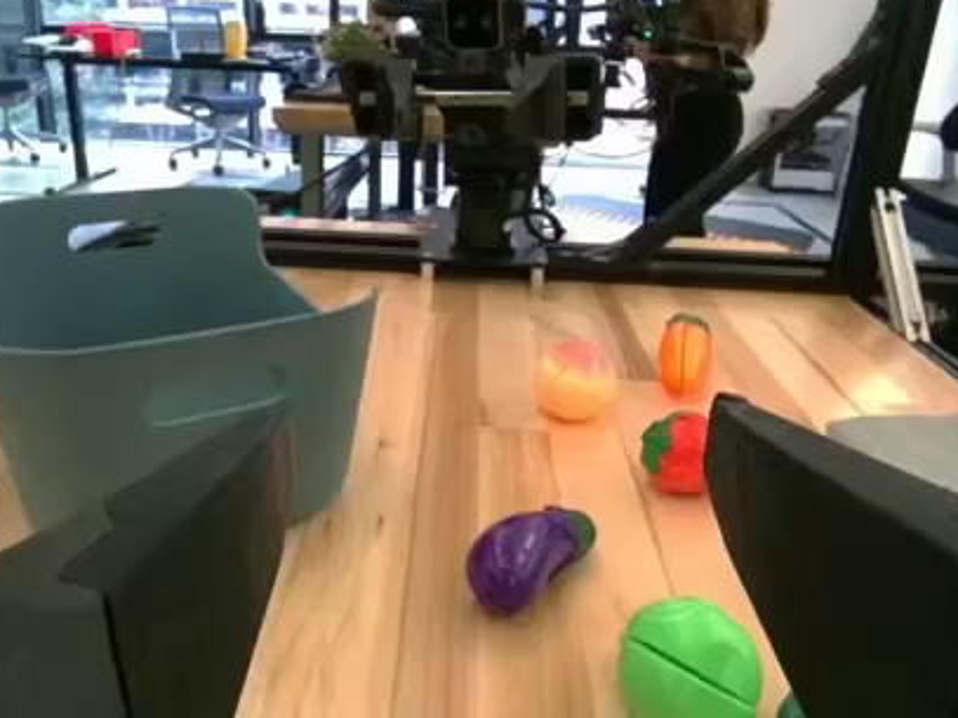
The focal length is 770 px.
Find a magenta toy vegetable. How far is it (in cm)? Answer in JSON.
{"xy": [535, 542], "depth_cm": 33.5}
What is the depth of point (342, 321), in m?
0.341
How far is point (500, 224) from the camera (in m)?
0.749
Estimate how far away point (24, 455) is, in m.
0.313
